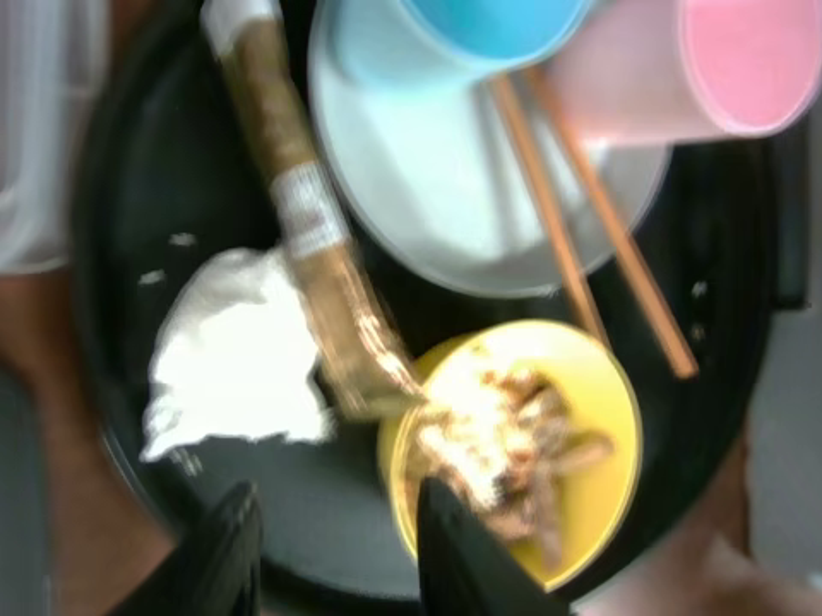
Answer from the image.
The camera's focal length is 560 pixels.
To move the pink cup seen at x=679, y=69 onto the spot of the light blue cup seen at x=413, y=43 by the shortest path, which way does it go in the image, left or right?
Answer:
left
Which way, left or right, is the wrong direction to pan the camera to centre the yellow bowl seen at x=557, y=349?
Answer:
left
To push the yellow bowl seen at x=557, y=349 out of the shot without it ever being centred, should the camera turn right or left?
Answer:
left
